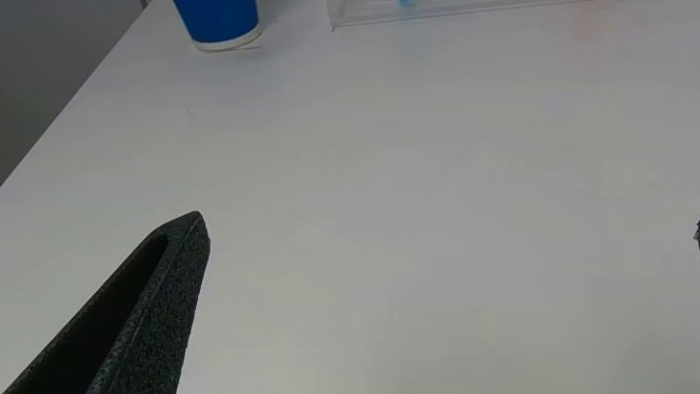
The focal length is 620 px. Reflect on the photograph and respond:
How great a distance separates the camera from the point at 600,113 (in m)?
0.364

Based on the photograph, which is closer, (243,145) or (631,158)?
(631,158)

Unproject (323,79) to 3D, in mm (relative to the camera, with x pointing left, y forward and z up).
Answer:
(17, 460, 84)

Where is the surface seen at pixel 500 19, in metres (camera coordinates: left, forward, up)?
(-0.120, 0.491, 0.139)

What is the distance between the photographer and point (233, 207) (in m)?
0.355

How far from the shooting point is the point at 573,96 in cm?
38.5

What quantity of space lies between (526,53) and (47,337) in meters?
0.344

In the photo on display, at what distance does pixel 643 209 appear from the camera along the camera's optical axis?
295 mm

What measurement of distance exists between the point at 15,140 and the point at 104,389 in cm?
97.9

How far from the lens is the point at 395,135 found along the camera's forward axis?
38.5cm

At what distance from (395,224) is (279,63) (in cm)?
22.2

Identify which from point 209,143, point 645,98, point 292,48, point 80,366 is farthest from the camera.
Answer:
point 292,48

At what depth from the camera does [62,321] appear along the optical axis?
31.0cm

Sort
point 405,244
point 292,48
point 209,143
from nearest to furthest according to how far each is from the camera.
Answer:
point 405,244
point 209,143
point 292,48

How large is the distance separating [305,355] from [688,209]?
19.6cm

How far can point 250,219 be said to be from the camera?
345mm

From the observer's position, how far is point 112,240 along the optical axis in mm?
352

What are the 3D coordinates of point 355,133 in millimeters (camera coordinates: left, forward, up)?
(-5, 395, 39)

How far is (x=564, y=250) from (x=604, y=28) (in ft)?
0.792

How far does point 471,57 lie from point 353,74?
3.39 inches

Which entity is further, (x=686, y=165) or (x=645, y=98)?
(x=645, y=98)

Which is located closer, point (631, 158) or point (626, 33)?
point (631, 158)

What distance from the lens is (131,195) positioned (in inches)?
15.12
